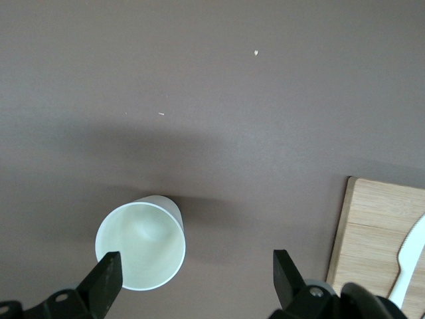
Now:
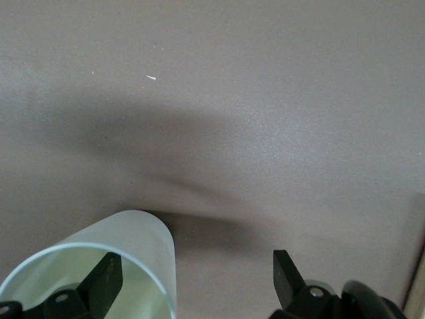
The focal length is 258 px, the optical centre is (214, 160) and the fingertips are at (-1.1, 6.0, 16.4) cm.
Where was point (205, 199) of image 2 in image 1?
[202, 187]
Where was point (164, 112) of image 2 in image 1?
[172, 135]
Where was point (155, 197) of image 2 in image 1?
[168, 186]
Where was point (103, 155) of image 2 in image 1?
[133, 162]
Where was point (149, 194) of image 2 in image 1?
[164, 185]
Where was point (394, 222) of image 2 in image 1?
[321, 194]
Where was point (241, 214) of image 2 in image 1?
[227, 196]
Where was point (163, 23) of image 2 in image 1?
[168, 81]
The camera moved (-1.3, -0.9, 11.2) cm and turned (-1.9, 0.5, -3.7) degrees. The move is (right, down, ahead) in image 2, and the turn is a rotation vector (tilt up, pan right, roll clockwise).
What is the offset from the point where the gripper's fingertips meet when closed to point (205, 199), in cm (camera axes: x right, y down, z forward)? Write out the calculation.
Match in image 1: (202, 187)
Lens distortion: small, but the shift is too small to rely on once the turn is undone
Estimated depth ≈ 18.2 cm
Right of the camera = (x - centre x) × depth / focal length = (205 - 214) × 18.2 / 258 = -0.6 cm
Down from the camera = (y - centre y) × depth / focal length = (199 - 160) × 18.2 / 258 = 2.8 cm
Offset = (right, down, depth) - fingertips = (-0.6, 2.8, 18.2) - (-1.1, 6.0, 16.4) = (0.5, -3.2, 1.8) cm
Would closing now pinch that exact spot? no
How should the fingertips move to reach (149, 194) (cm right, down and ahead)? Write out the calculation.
Match in image 1: (164, 185)
Lens distortion: small
Corrected for the turn = (164, 185) rotated by (1.9, -0.5, 3.7) degrees = (161, 173)
Parallax in y = 173 - 194 = -21 px
Pixels from centre = 173 - 160 = 13 px
Depth = (focal length × move down - pixels from centre × move ahead) / parallax = (258 × (-0.9) - 13 × 11.2) / (-21) = (-232.2 - 145.6) / (-21) = -377.8 / (-21) = 18.0 cm
Right of the camera = (x - centre x) × depth / focal length = (149 - 214) × 18.0 / 258 = -4.5 cm
Down from the camera = (y - centre y) × depth / focal length = (194 - 160) × 18.0 / 258 = 2.4 cm
Offset = (right, down, depth) - fingertips = (-4.5, 2.4, 18.0) - (-1.1, 6.0, 16.4) = (-3.4, -3.6, 1.6) cm
Would closing now pinch that exact spot? no
